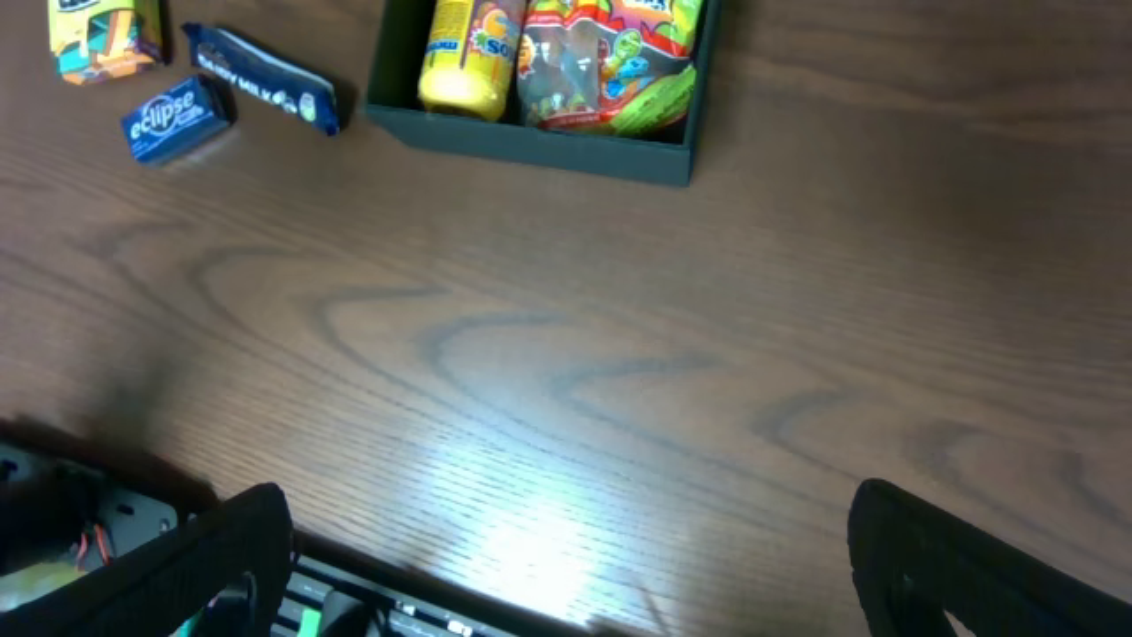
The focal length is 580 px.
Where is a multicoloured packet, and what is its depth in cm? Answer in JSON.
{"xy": [103, 29], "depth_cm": 43.6}
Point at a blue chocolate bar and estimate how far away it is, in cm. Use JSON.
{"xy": [183, 115], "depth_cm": 43.2}
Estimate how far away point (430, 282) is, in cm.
41.5
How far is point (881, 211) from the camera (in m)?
0.362
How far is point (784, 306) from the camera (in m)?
0.370
